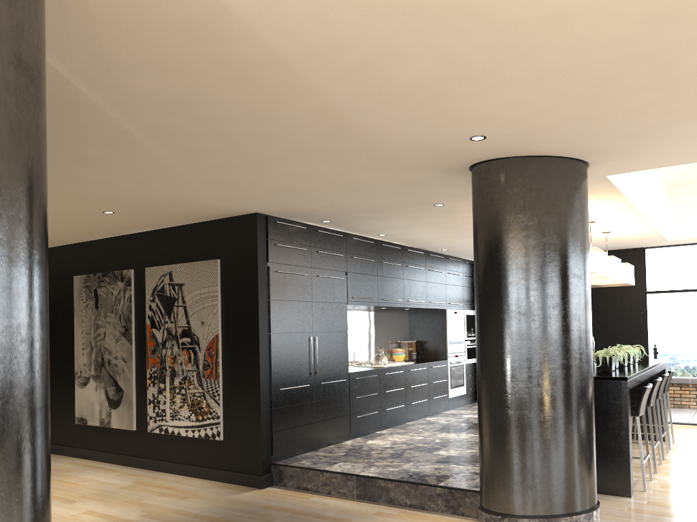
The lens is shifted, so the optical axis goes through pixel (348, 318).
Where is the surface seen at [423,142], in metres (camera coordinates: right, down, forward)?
(0.48, -1.13, 3.85)

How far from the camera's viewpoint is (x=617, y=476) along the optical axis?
5.38 meters

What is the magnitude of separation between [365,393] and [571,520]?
3.62 m

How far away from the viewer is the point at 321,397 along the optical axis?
674 centimetres

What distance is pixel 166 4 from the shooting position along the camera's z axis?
2.18 m

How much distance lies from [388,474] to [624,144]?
10.9 feet

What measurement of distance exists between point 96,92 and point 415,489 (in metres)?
3.84

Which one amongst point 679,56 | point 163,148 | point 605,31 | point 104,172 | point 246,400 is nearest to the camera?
point 605,31

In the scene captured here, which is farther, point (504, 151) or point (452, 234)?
point (452, 234)

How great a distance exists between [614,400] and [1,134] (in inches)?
208

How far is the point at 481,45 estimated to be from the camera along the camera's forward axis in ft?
8.37

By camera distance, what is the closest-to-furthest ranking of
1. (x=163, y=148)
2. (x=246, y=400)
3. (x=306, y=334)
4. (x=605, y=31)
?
1. (x=605, y=31)
2. (x=163, y=148)
3. (x=246, y=400)
4. (x=306, y=334)

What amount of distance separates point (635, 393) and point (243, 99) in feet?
19.1

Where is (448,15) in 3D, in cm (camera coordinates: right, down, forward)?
(38, -116, 230)

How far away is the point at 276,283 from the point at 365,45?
380cm

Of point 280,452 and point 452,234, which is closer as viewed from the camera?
point 280,452

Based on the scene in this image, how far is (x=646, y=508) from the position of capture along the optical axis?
16.5 feet

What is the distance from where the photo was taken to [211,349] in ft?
20.5

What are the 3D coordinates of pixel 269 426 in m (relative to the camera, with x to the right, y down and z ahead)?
(-0.79, 1.09, 6.03)

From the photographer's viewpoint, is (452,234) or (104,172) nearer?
(104,172)

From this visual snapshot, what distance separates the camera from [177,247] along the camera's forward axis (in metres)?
6.60

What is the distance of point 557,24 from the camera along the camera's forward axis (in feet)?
7.83

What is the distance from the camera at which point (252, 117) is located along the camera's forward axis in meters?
3.35
